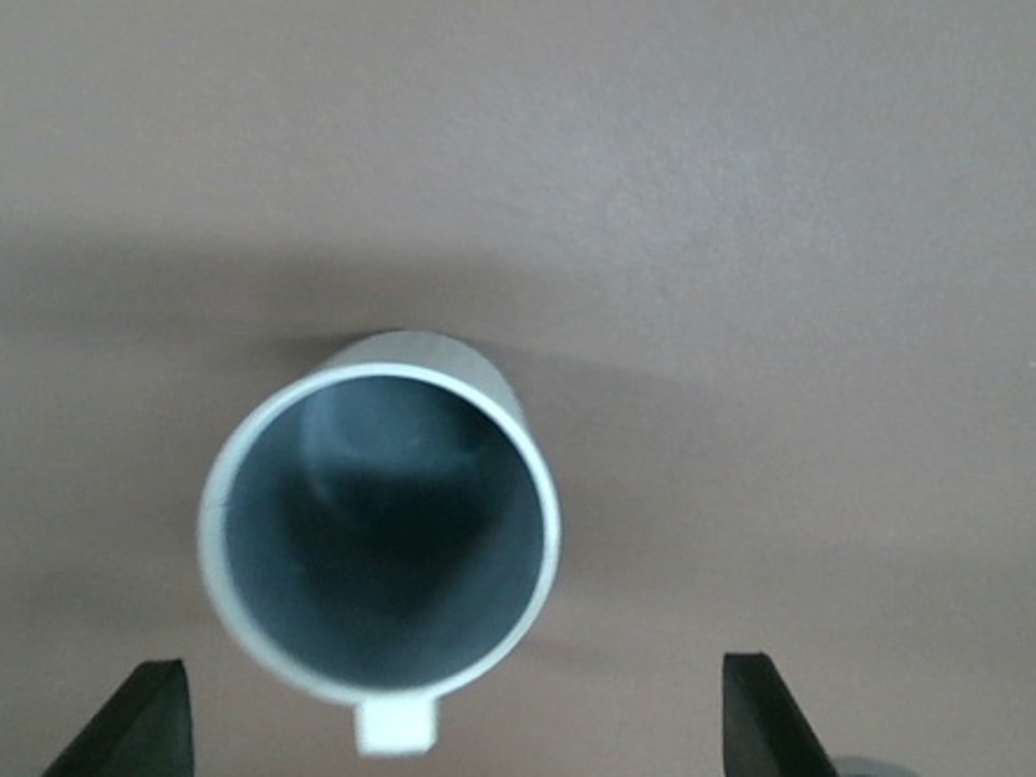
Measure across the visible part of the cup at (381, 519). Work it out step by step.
Physical size ≈ 8.3 cm
Endpoints: (257, 408), (519, 641)
Apparent size = √((519 - 257)² + (641 - 408)²) = 351 px
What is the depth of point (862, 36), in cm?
28.7
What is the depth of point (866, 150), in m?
0.292
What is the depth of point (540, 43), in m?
0.284
